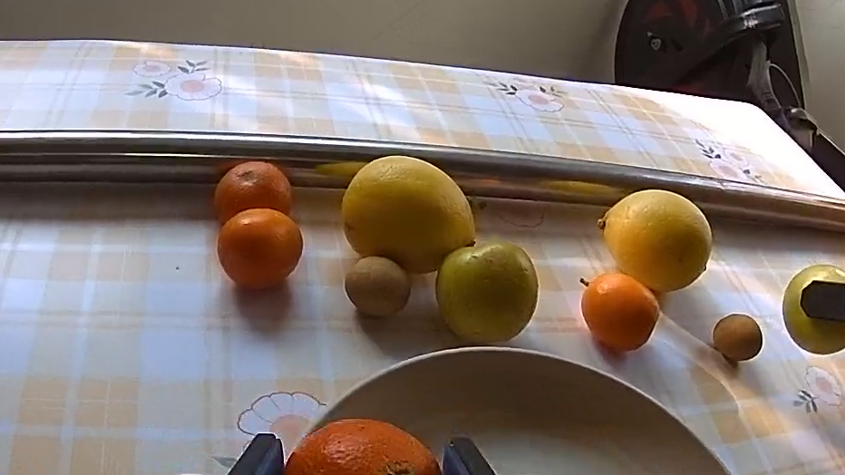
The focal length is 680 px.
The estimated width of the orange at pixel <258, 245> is 3.8cm.
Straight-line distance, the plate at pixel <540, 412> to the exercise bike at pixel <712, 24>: 120.6cm.
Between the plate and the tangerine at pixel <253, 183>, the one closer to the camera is the plate.
